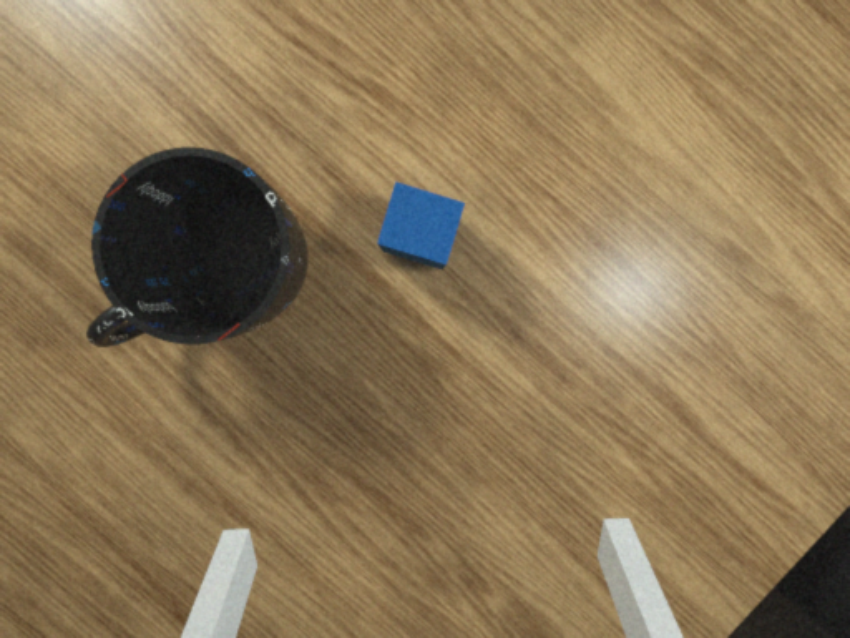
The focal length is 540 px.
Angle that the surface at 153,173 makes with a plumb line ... 2 degrees
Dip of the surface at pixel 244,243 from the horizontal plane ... 0 degrees
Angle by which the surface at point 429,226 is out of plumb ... 90 degrees
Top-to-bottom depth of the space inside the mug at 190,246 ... 7 centimetres
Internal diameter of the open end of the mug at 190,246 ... 8 centimetres
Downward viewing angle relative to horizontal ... 88 degrees
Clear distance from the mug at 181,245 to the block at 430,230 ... 4 centimetres
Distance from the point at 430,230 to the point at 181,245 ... 15 centimetres
